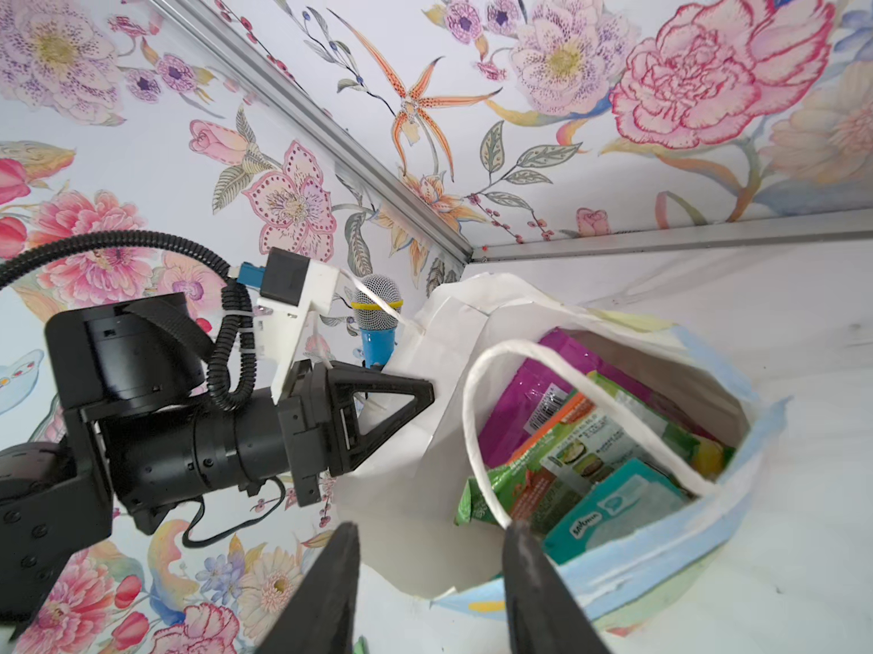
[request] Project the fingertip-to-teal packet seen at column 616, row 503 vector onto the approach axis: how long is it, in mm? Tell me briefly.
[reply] 94 mm ahead.
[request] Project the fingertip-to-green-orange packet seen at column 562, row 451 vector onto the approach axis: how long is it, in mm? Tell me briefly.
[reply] 119 mm ahead.
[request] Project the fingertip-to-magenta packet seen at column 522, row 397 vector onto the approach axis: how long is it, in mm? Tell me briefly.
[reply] 211 mm ahead.
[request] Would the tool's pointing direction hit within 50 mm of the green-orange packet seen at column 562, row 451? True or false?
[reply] False
